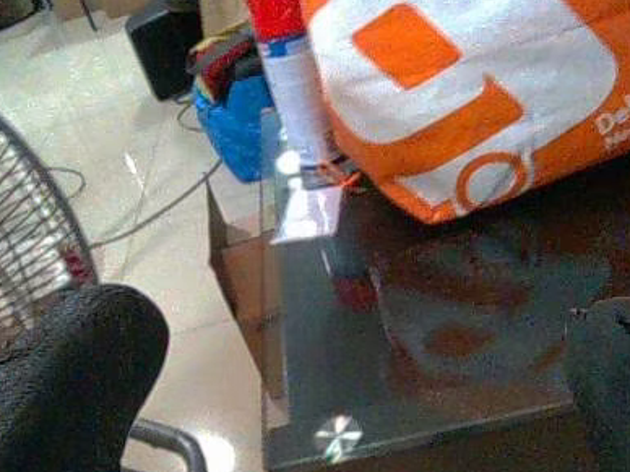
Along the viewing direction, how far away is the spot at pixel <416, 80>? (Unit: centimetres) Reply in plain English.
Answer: The spot at pixel <416, 80> appears at a camera distance of 47.3 centimetres.
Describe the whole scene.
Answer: This is a slightly blurry, tilted indoor view of a dark, glossy table holding an orange and white bag and a white cylinder with a red top. To the left is a pale tiled floor with a fan, cables, a blue bag and a black box-shaped object. Dark padded shapes intrude at the lower left and right edges.
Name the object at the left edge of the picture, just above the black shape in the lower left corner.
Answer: A fan with a wire guard
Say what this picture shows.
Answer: An orange and white bag and a red-topped cylinder sit on a dark glass-topped table, with a fan and a tiled floor to the left.
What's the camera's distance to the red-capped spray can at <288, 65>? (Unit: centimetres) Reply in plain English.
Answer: The red-capped spray can at <288, 65> lies at roughly 59.3 centimetres from the camera.
